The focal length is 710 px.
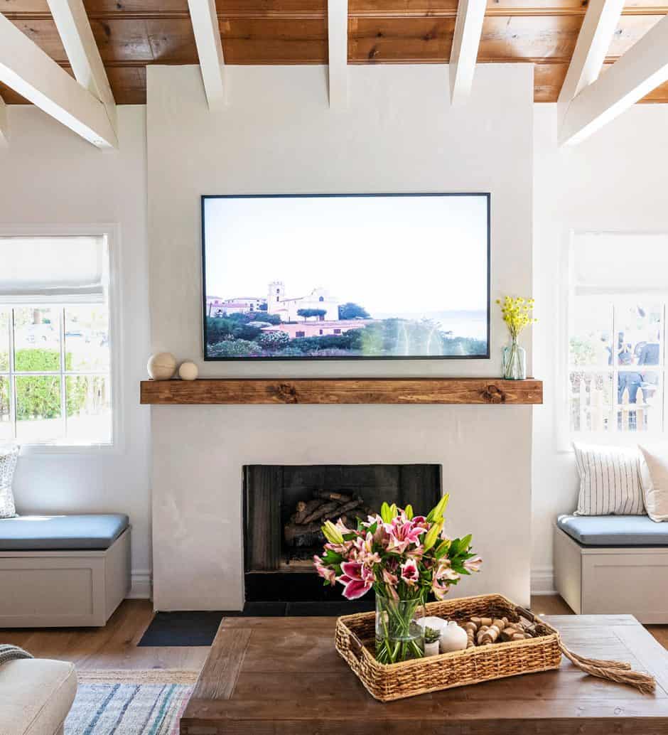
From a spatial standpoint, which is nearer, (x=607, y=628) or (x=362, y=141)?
(x=607, y=628)

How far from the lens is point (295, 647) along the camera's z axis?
2.16m

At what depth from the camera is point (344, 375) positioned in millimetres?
3543

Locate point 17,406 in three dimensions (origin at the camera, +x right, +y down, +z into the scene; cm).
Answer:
(-173, 21, 389)

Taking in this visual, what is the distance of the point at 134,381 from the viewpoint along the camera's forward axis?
3787 millimetres

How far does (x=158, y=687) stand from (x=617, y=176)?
3296 mm

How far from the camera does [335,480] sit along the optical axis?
3.83 meters

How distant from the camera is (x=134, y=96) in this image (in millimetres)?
3633

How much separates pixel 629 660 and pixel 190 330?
7.87 ft

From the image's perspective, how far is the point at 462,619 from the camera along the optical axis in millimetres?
2238

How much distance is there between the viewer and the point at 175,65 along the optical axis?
349cm

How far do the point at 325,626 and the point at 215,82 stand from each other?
2.48m

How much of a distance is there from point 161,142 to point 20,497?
2010mm

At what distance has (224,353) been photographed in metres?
3.53

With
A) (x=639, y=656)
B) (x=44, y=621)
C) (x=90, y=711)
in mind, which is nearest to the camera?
(x=639, y=656)

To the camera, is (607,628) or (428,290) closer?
(607,628)

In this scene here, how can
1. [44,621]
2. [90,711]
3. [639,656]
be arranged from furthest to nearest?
[44,621] → [90,711] → [639,656]

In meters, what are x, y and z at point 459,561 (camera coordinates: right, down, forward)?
(0.34, 0.53, 1.96)

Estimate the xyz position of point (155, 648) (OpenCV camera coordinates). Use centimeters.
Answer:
(-79, 125, 319)

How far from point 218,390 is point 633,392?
2.26 metres

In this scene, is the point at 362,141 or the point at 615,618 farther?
the point at 362,141

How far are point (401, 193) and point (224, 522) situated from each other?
1843 mm

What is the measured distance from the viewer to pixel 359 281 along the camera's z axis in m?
3.51
